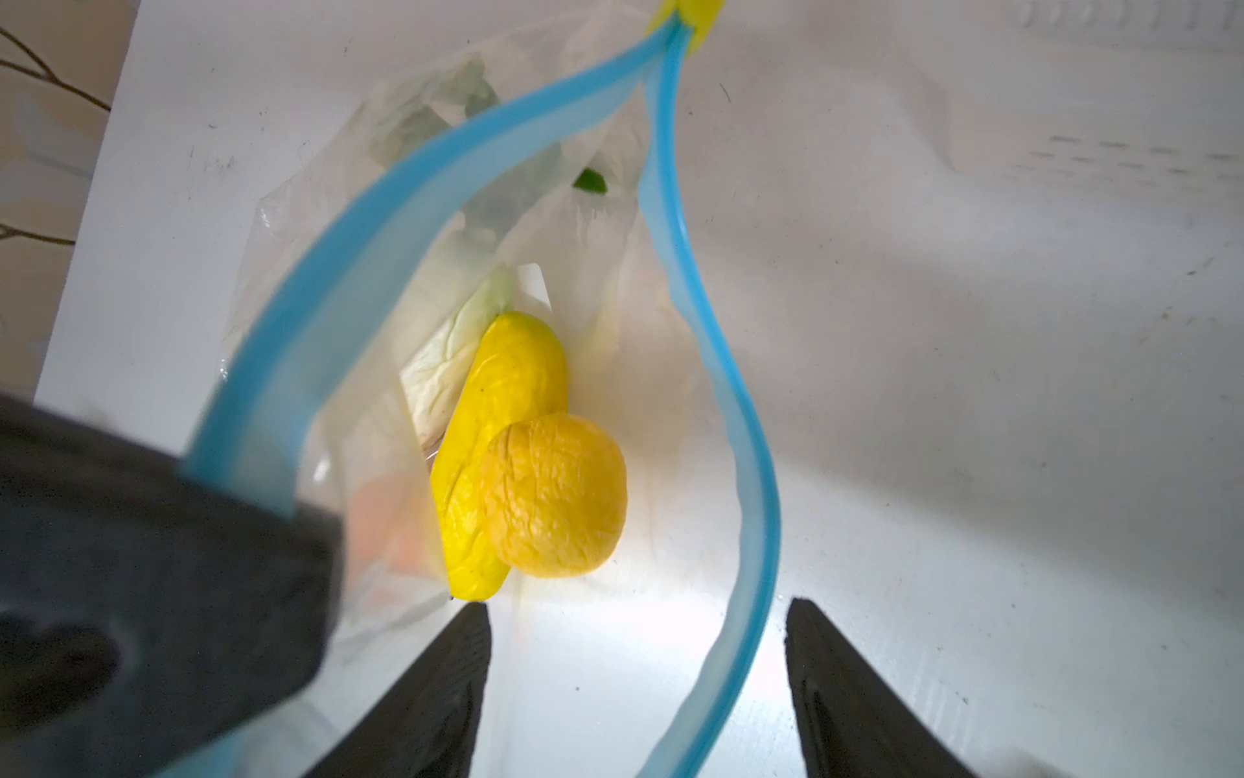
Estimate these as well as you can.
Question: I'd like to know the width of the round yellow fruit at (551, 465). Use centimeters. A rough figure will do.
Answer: 5

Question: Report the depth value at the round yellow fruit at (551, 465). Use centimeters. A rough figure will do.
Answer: 15

